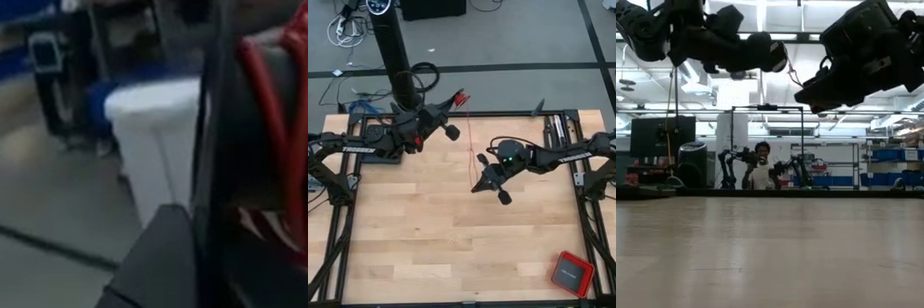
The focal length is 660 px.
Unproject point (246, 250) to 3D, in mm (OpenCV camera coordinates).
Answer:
(12, 13, 89)

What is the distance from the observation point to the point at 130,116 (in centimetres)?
246.9

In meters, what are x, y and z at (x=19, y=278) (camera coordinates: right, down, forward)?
(-0.540, 0.497, 2.636)

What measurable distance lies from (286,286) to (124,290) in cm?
1.9

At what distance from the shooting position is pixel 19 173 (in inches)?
158.53

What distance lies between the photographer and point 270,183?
0.106 metres

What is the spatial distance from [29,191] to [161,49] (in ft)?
3.500

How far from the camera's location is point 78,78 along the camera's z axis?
3884 mm

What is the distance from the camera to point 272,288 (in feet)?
0.253

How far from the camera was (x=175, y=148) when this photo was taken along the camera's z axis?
8.061ft

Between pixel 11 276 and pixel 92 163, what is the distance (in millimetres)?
1304

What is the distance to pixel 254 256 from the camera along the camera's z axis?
0.286 ft

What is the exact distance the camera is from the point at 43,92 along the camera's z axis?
4149mm

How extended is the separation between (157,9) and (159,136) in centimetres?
119.9

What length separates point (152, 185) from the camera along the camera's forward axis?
2575 millimetres

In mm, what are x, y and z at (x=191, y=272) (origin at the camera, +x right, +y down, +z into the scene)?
(5, 15, 81)

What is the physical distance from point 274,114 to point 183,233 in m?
0.024
